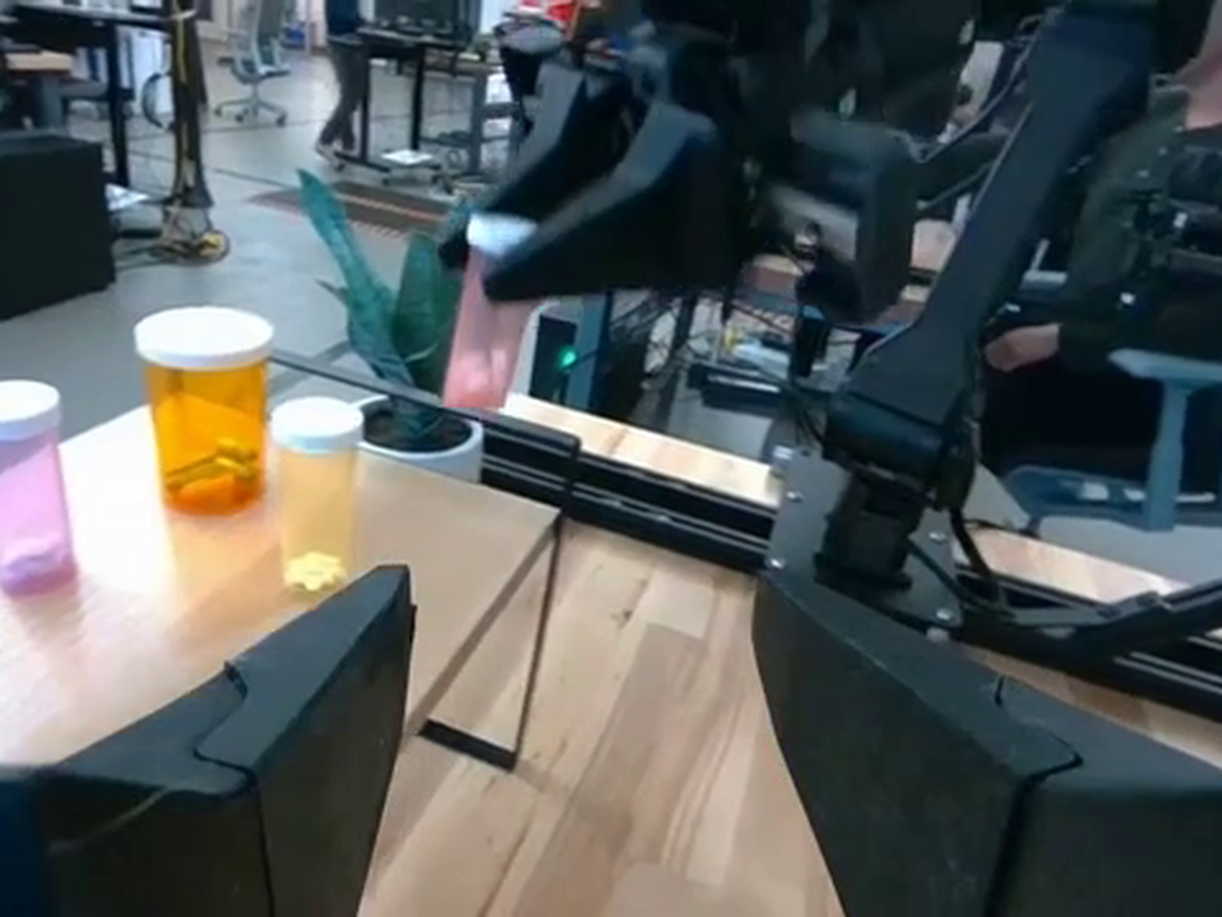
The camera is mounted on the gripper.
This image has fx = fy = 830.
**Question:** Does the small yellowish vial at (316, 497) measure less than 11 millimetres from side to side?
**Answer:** No

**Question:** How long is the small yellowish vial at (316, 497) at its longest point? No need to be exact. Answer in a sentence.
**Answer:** Along its longest axis, the small yellowish vial at (316, 497) measures 65 millimetres.

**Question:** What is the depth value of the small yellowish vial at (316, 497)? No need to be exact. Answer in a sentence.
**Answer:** The range from the camera to the small yellowish vial at (316, 497) is 262 millimetres.

